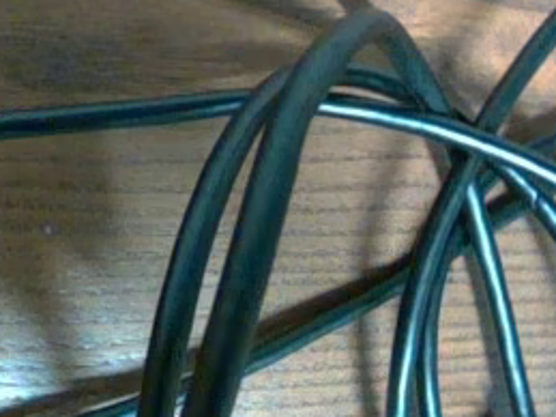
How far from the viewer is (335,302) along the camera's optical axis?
14.8cm

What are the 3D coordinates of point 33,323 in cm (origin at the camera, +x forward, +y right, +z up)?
(12.1, -4.5, -2.1)

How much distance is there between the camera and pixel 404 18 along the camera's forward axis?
0.149m

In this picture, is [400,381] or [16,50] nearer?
[16,50]

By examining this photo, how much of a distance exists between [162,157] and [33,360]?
0.044m

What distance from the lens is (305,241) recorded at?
144 mm

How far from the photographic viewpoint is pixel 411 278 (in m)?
0.148

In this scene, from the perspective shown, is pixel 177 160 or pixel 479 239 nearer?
pixel 177 160

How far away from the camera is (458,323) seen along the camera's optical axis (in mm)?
162

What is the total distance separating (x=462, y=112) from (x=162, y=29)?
0.068 metres

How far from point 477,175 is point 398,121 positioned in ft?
0.077

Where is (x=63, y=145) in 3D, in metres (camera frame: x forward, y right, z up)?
(0.121, -0.039, 0.011)

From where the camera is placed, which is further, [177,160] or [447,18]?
[447,18]

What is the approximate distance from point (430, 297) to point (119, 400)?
0.215 ft

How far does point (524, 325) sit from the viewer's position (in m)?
0.170

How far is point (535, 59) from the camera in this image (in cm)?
15.8

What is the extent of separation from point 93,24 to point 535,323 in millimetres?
119

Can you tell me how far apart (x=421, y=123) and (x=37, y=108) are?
72 millimetres

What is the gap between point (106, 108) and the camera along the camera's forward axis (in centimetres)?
12.2

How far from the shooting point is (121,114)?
0.405 feet

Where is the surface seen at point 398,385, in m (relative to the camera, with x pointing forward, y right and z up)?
(0.148, 0.024, -0.036)
